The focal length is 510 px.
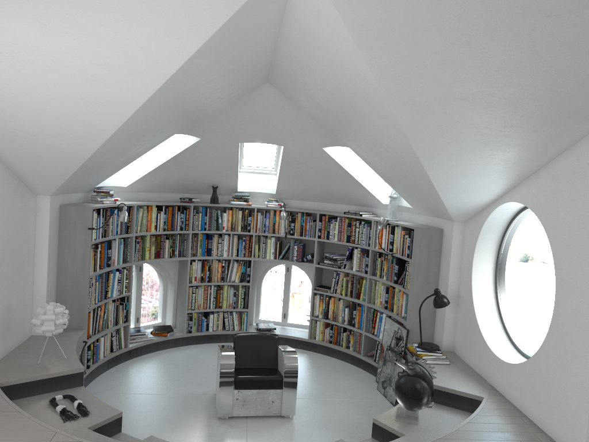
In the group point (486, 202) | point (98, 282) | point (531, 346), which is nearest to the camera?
point (486, 202)

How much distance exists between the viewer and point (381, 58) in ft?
9.66

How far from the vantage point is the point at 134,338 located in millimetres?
6855

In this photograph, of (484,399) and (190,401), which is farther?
(190,401)

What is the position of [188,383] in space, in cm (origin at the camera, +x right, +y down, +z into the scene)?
(-127, 211, 608)

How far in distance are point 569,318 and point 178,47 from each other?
132 inches

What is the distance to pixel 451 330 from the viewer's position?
5.78 metres

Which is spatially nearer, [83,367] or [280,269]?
[83,367]

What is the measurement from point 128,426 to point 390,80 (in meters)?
4.11

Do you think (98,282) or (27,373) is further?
(98,282)

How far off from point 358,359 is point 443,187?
323 cm

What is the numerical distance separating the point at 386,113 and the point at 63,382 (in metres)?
3.61

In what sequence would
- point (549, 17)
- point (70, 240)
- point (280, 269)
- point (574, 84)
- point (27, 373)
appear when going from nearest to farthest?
point (549, 17), point (574, 84), point (27, 373), point (70, 240), point (280, 269)

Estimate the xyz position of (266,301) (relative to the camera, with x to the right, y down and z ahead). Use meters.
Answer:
(-1.72, 5.91, 31.37)

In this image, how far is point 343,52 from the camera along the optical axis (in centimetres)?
307

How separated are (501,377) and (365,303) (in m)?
2.39

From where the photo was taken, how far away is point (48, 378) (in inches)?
175

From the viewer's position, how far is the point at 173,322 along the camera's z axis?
756cm

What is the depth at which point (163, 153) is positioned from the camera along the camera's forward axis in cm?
641

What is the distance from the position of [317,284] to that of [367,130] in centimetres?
355

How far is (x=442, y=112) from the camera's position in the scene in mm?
3486

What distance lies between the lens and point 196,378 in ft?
20.4

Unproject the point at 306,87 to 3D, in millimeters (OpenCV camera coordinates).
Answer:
(111, -1061, 4568)
